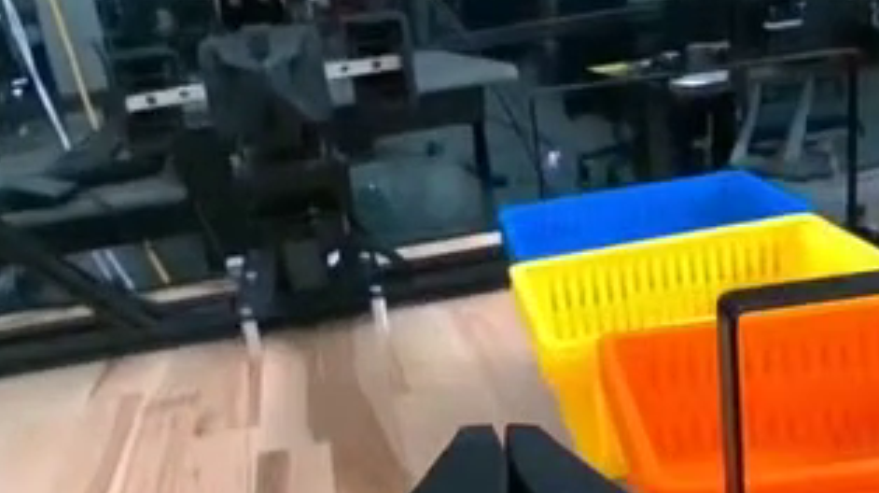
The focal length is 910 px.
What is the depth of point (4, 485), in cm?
55.8
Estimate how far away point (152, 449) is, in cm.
57.6
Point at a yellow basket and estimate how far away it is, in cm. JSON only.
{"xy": [636, 287], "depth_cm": 46.1}
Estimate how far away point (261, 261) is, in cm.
78.4
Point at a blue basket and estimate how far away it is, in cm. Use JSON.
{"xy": [600, 219], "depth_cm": 54.0}
